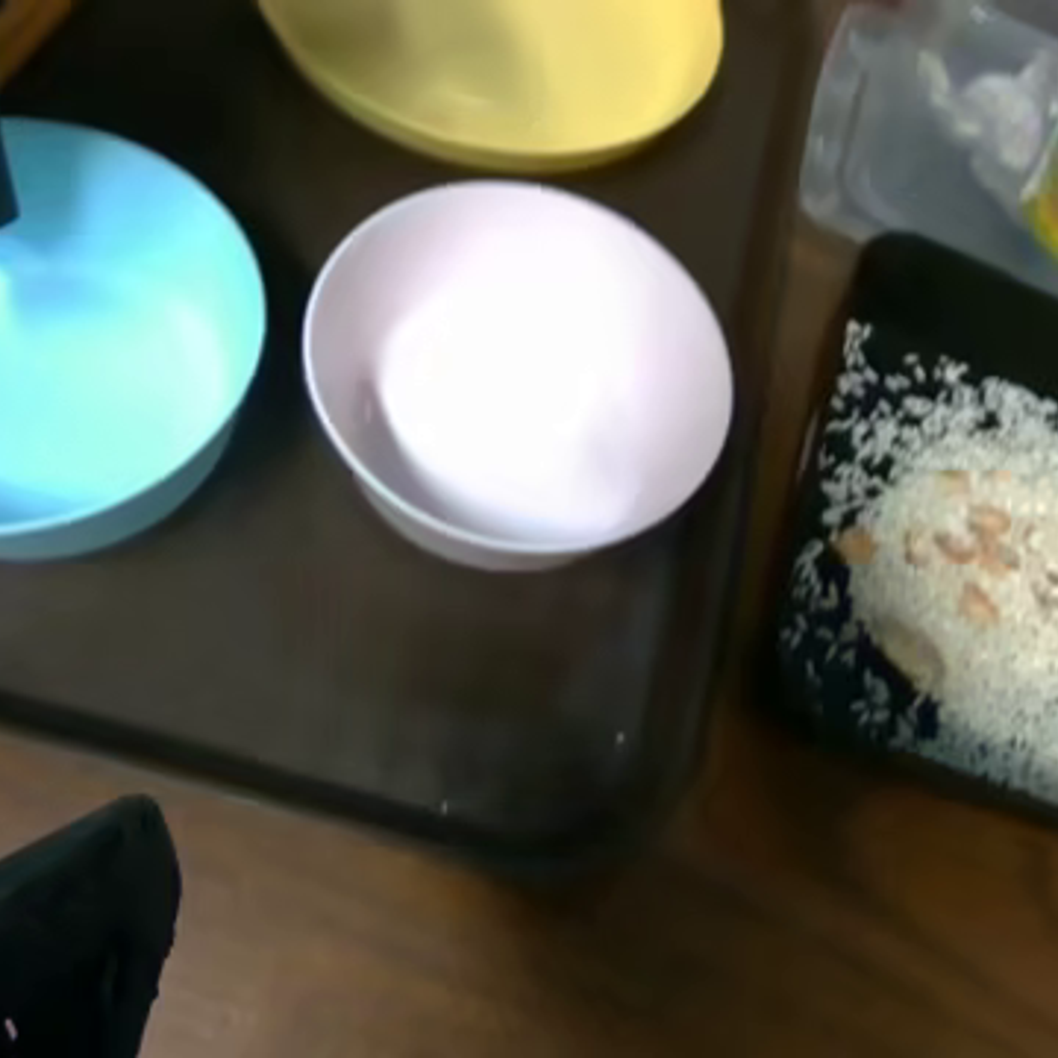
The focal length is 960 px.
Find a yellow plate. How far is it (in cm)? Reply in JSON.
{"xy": [521, 86], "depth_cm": 36.7}
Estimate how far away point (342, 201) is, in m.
0.33
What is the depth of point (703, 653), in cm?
28.8
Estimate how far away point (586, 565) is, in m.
0.30
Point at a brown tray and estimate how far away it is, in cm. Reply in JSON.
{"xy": [436, 700], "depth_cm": 26.8}
